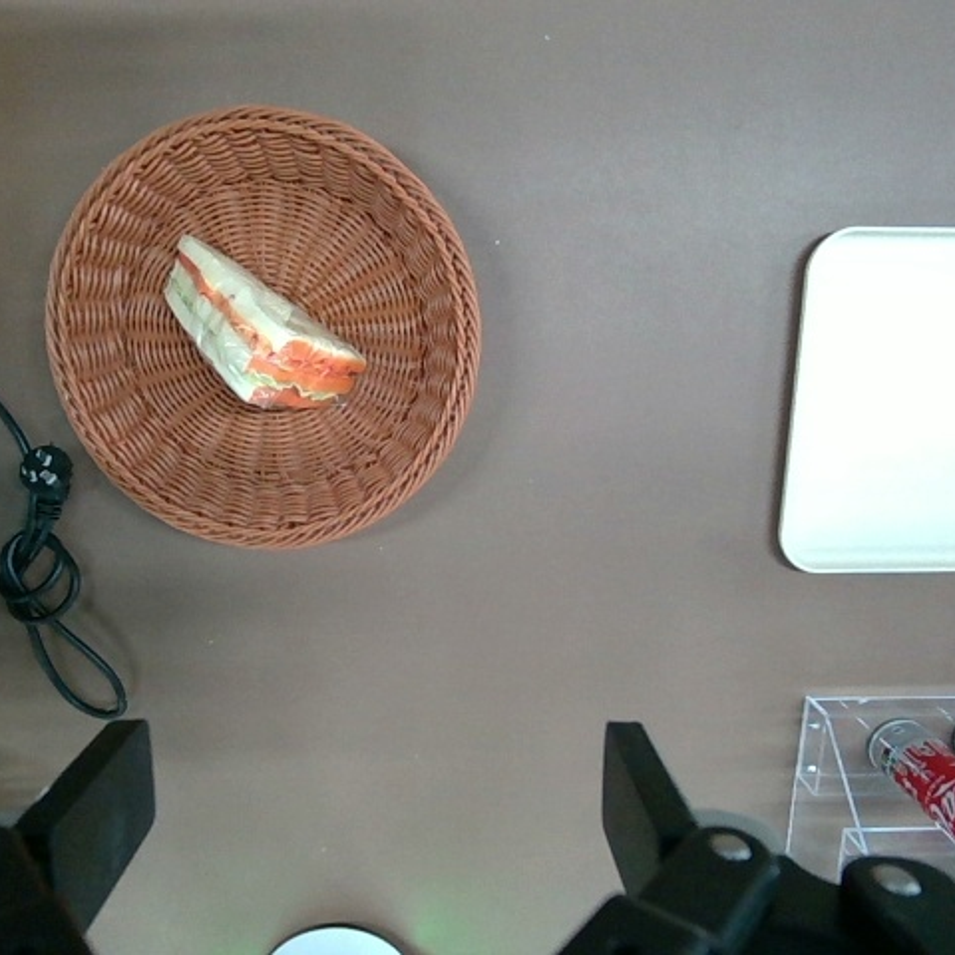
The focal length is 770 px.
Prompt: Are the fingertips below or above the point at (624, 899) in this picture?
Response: above

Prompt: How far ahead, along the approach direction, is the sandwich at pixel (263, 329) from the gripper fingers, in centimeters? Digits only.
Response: 31.2

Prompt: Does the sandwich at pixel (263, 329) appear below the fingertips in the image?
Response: no

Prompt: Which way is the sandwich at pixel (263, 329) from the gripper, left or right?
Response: left

